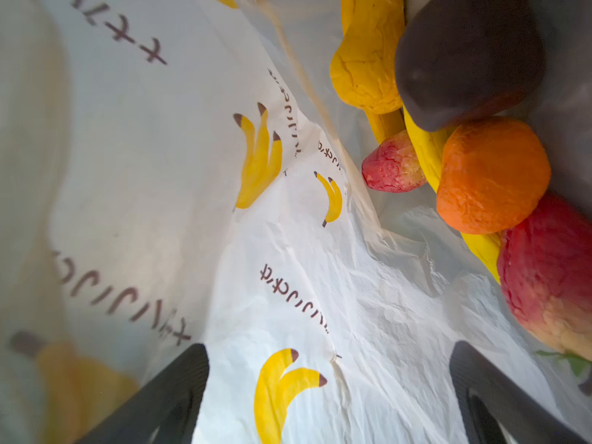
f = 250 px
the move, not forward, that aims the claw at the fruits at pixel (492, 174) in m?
0.079 right / 0.050 up
